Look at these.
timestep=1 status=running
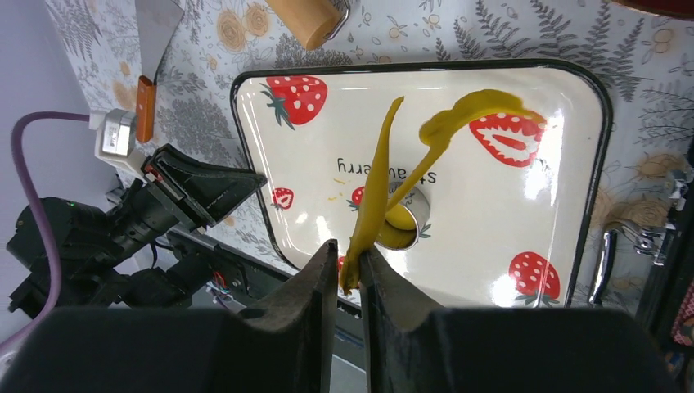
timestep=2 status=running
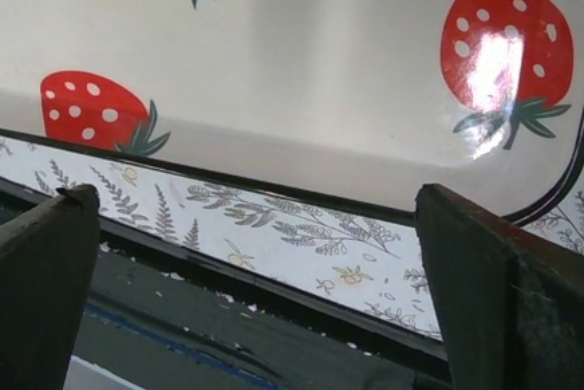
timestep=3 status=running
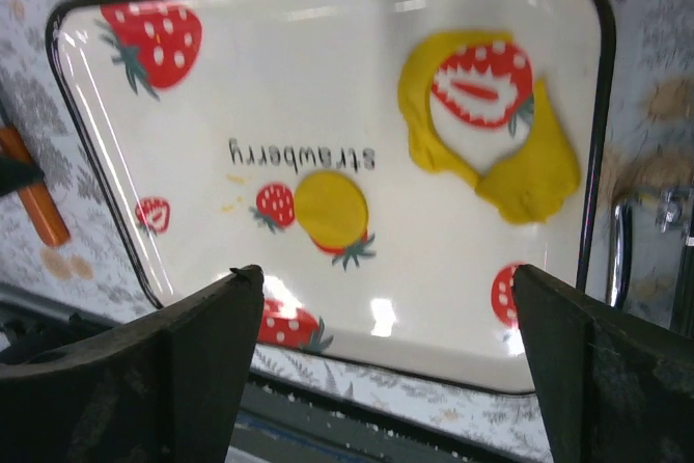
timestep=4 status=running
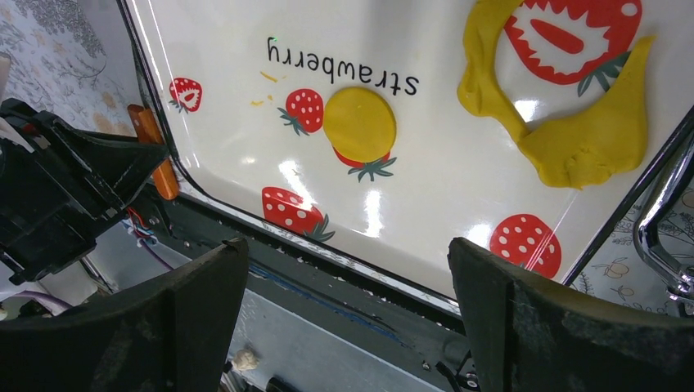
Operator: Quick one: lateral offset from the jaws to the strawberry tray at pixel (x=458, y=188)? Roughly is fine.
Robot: right 3 inches
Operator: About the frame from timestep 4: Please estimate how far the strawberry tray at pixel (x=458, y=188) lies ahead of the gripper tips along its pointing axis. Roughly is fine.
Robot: 3 inches
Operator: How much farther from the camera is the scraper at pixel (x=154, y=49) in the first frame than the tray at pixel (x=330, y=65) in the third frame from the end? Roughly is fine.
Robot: 8 inches
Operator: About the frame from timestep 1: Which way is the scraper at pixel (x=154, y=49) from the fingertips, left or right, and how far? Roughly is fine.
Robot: left 10 inches
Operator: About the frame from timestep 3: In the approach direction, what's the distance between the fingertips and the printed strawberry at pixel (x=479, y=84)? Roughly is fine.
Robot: 5 inches
